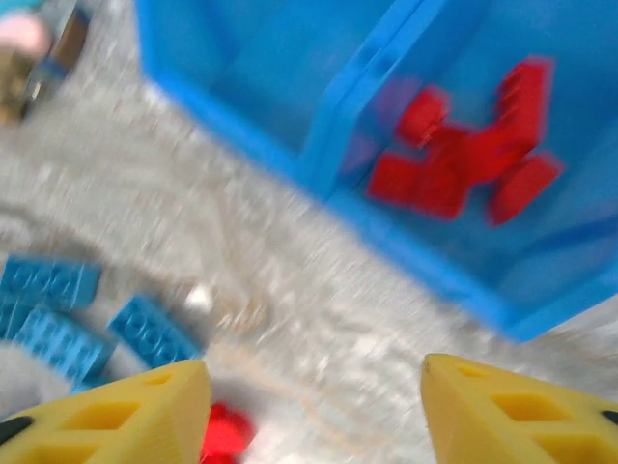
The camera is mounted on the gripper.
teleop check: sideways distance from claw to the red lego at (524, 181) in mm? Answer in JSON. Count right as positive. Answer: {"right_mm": 144}
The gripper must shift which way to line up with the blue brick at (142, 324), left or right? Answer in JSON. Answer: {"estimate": "left"}
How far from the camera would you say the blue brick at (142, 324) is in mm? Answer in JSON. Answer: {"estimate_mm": 268}
